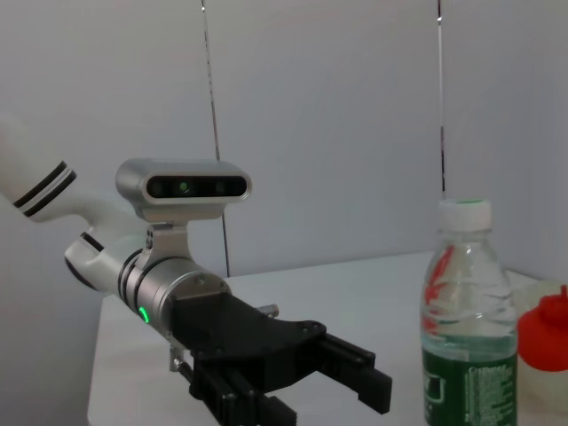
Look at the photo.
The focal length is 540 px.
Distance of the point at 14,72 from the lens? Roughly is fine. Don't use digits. Seven hundred eighty-five millimetres
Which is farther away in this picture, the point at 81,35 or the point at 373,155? The point at 373,155
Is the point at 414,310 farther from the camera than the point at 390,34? No
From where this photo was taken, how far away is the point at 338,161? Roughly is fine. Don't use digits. Nine hundred twenty-three millimetres
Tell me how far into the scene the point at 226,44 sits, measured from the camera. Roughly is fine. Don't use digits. Eight hundred forty-nine millimetres
